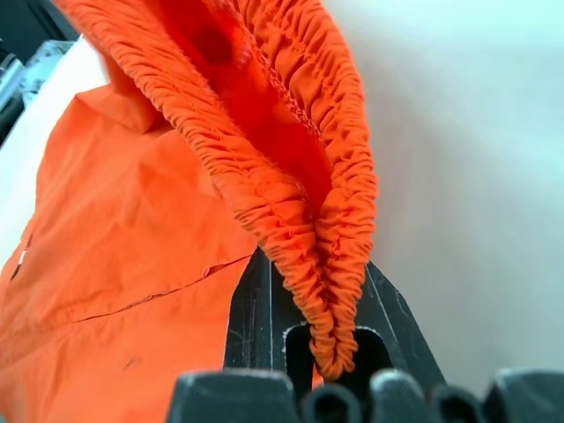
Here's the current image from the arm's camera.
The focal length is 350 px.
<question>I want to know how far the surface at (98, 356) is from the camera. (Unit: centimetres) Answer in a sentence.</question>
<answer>The distance from the camera to the surface at (98, 356) is 17.9 cm.</answer>
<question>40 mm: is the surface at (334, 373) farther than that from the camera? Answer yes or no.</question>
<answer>Yes.</answer>
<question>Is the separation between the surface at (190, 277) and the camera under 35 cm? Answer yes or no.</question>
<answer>Yes.</answer>
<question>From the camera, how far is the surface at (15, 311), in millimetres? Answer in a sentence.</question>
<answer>From the viewpoint of this photo, the surface at (15, 311) is 231 mm away.</answer>
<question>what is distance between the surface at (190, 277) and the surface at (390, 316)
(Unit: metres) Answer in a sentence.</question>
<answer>As the crow flies, the surface at (190, 277) to the surface at (390, 316) is 0.128 m.</answer>
